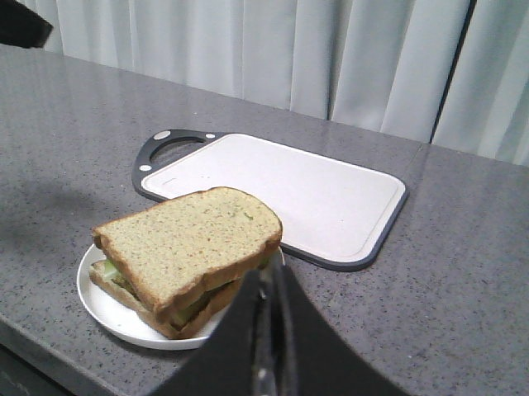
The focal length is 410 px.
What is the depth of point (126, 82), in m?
0.925
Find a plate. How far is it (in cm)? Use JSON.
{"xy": [114, 317], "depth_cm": 33.7}
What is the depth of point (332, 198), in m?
0.524
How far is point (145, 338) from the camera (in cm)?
30.2
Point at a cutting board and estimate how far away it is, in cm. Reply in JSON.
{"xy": [336, 208], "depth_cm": 50.2}
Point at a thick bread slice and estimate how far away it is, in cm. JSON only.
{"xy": [177, 249], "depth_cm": 32.8}
